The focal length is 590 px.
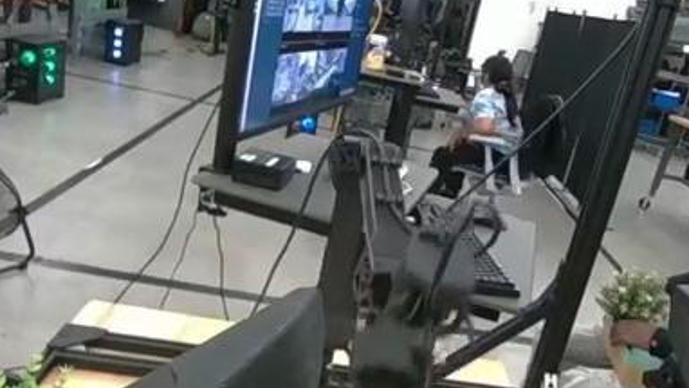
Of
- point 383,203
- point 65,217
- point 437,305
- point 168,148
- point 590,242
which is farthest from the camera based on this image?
point 168,148

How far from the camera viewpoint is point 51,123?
4.566 meters

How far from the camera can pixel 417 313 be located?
462 millimetres

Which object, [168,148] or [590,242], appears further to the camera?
[168,148]

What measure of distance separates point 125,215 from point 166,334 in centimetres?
255.1

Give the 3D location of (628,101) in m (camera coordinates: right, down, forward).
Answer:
(0.386, -0.126, 0.747)

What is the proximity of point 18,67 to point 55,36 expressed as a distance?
1.321 ft

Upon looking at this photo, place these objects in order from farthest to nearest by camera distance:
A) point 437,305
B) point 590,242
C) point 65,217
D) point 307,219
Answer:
point 65,217, point 307,219, point 590,242, point 437,305

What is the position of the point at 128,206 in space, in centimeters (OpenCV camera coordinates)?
(-119.0, 7.3, 350.7)

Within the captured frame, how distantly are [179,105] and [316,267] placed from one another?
3.071 meters

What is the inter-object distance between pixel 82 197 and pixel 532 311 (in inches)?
124.63

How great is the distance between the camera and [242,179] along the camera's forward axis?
133.8 cm

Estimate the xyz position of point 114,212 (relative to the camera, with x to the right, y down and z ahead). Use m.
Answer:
(-1.229, 0.100, 3.402)

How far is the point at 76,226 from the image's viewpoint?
3176mm

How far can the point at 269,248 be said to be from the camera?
3310mm

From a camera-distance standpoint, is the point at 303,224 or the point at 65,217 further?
the point at 65,217

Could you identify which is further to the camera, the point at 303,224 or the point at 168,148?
the point at 168,148

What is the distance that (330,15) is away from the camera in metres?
1.476

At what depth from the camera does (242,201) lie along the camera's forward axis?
1308 millimetres

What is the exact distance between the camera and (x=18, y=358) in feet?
7.228

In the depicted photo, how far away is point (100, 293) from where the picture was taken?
2.649 meters

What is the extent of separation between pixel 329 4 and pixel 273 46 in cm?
27.4

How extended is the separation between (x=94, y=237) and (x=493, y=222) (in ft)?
7.395
